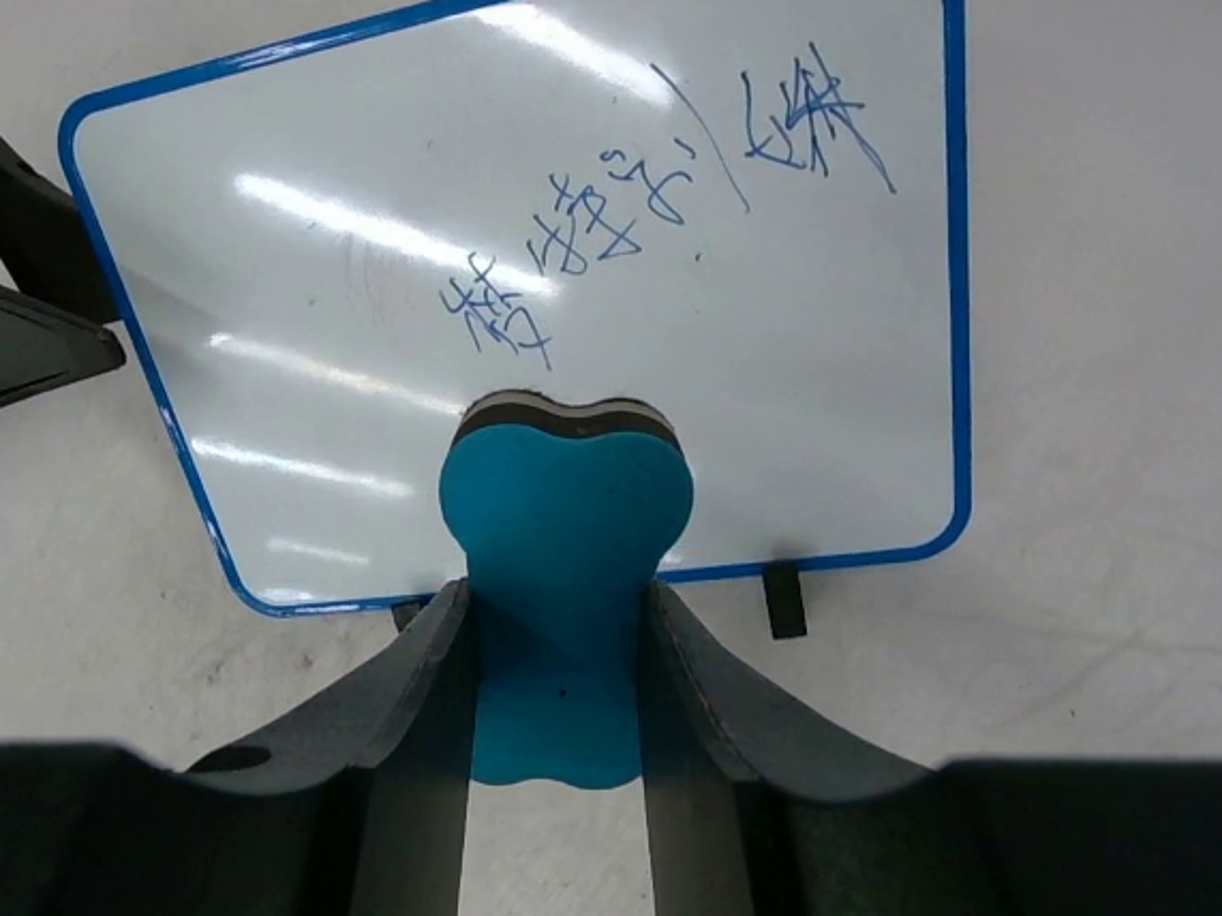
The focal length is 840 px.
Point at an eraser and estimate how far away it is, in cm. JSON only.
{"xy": [566, 559], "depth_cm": 14.2}
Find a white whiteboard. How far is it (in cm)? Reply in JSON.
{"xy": [411, 302], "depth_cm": 30.8}
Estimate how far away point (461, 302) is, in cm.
30.6
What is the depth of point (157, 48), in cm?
52.0
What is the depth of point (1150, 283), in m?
0.35
